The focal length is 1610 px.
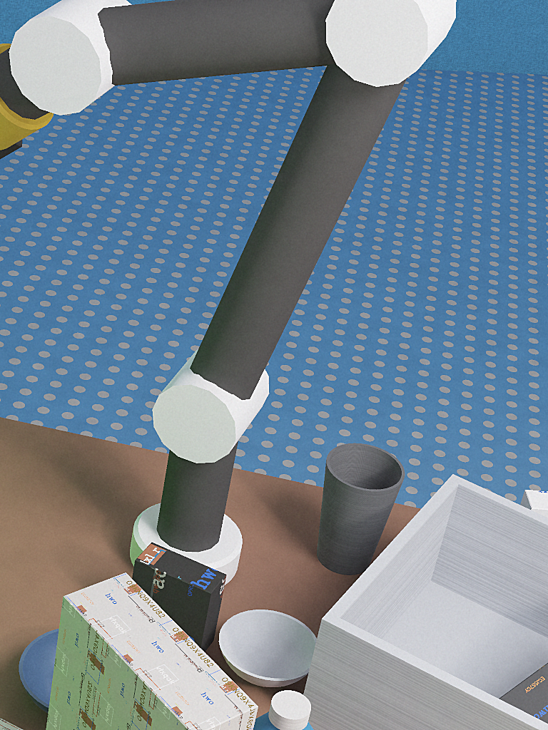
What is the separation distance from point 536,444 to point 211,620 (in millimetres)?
2118

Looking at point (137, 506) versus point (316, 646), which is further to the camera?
point (137, 506)

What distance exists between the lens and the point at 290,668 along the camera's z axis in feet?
4.60

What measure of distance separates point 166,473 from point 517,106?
3790mm

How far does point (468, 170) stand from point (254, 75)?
766 millimetres

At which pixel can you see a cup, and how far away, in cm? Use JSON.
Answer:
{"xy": [354, 506], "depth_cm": 147.6}

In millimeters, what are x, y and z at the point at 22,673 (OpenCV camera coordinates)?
(-205, 251, 1306)

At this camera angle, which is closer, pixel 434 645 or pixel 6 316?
pixel 434 645

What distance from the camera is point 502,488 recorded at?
10.683 ft

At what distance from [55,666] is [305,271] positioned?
37.1 centimetres

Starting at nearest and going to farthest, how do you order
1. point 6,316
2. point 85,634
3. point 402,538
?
point 85,634
point 402,538
point 6,316

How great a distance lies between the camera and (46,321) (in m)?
3.50

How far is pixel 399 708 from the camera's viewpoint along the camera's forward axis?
1284 mm

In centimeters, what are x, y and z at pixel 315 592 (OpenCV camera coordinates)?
(3.8, 21.3, 150.1)

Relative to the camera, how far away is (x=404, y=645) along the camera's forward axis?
57.27 inches

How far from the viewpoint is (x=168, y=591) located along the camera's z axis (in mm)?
1375

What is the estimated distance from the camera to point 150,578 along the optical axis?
1377 mm

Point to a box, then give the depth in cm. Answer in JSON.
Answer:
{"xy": [182, 590], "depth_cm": 136.8}

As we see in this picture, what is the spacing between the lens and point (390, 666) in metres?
1.27
